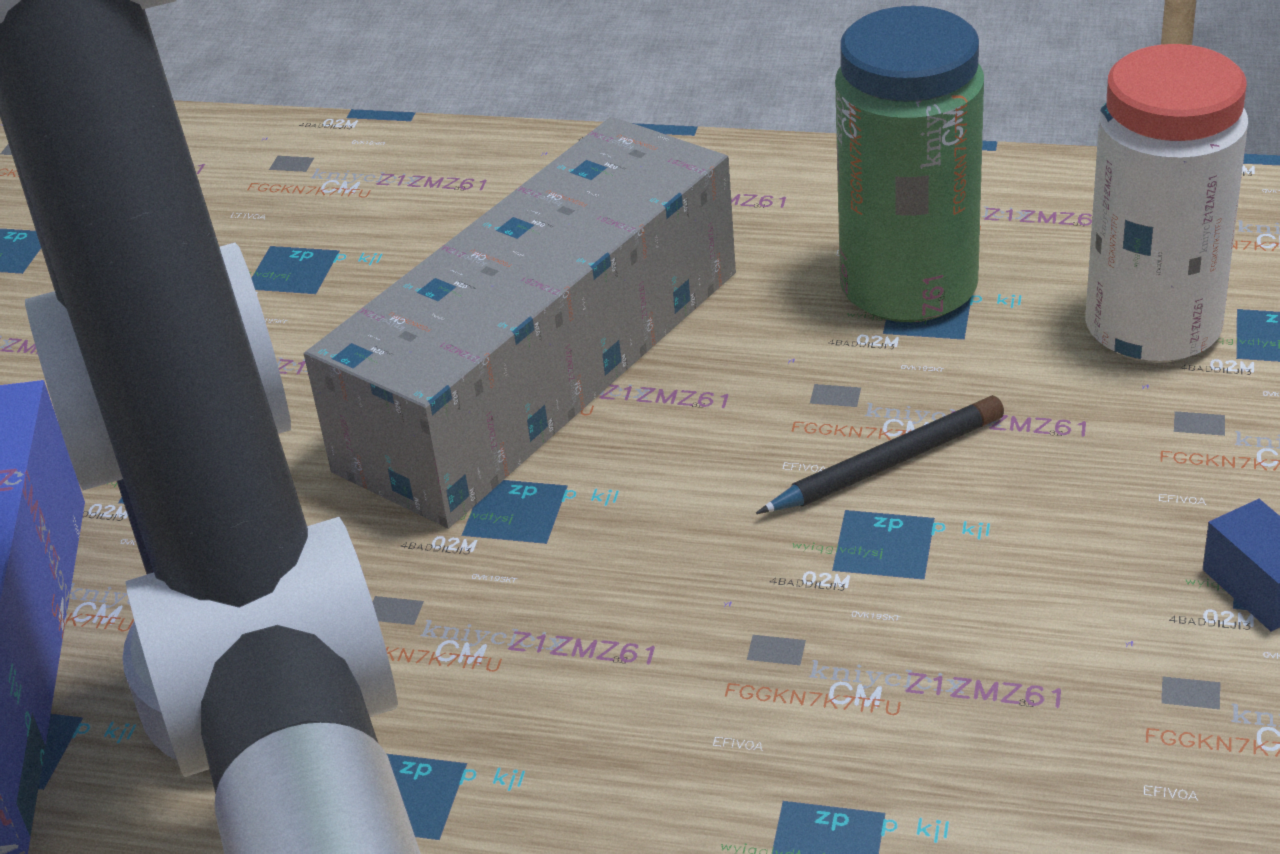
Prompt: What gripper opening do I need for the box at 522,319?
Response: About 3.7 inches.

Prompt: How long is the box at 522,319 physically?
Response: About 8.9 inches.

